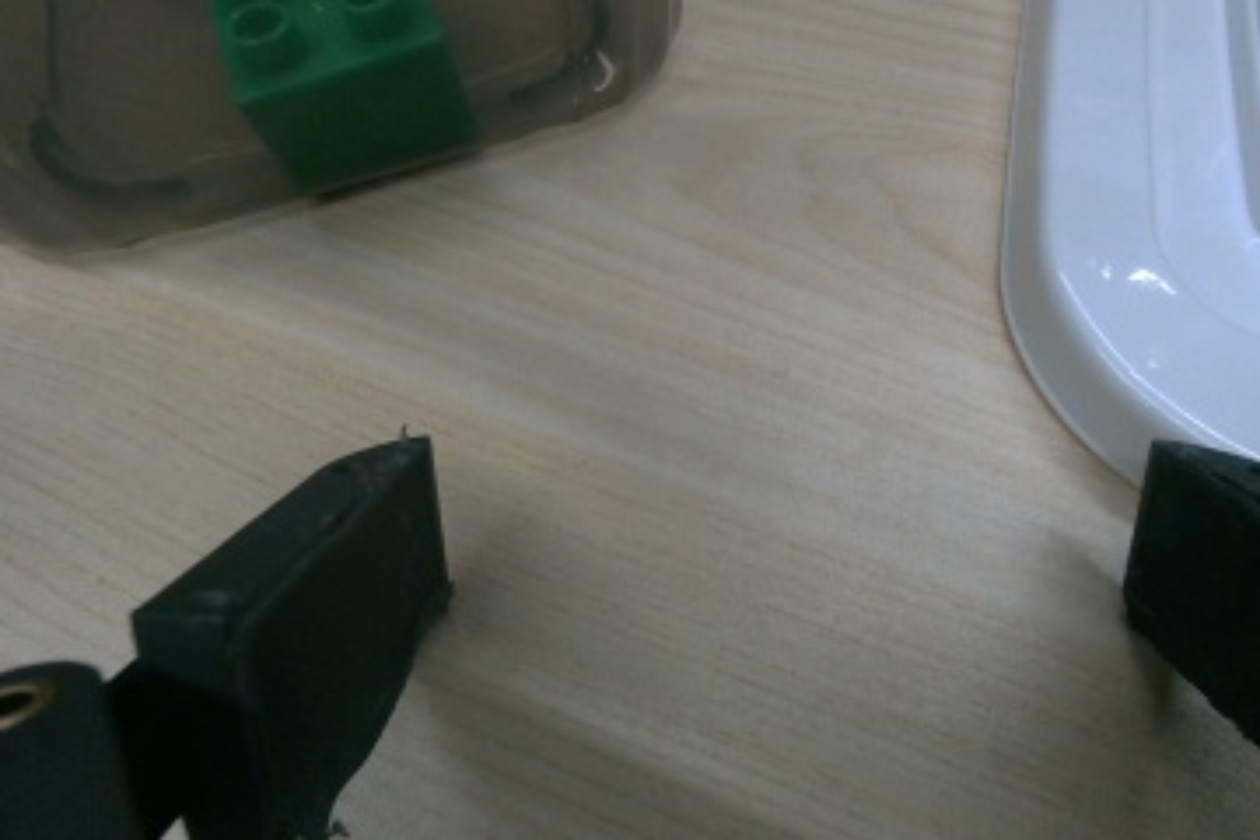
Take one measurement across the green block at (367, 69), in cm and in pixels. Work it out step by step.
Actual size ~ 3.1 cm
Opposite edges: (238, 105), (448, 48)
Apparent size = sqrt((448 - 238)**2 + (105 - 48)**2) = 218 px
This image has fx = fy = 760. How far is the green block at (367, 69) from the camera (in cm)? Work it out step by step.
Distance = focal length * actual size / apparent size = 760 * 3.1 / 218 = 10.8 cm
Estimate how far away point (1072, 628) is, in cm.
9.6
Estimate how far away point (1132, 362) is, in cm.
10.0
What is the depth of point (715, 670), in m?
0.09
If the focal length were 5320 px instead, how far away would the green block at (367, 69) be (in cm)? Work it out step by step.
Distance = focal length * actual size / apparent size = 5320 * 3.1 / 218 = 75.7 cm
